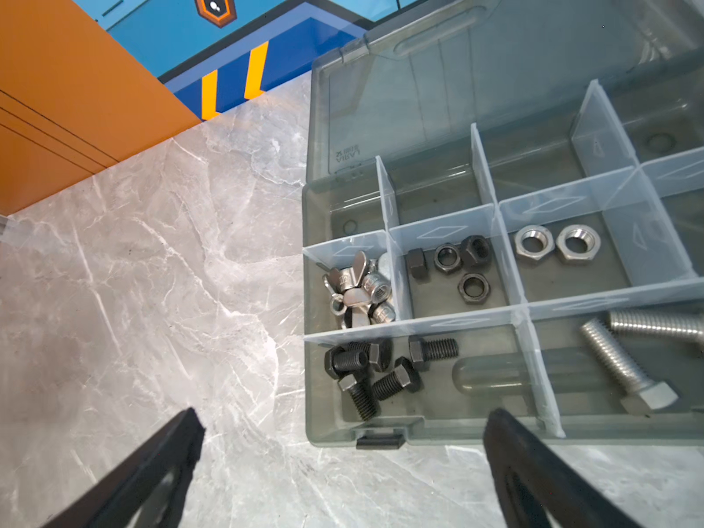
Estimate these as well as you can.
In the real scene, the spot at [194, 128] and the box at [313, 412] are separated by 0.446 metres, point to point.
The distance between the lens and the spot at [597, 450] is 0.187 metres.
The straight-line distance between the lid at [523, 68] and the spot at [597, 450] is 0.287 metres.
The camera is separated from the spot at [625, 488] by 0.179 metres.
From the lens, the box at [313, 412] is about 0.212 metres away.
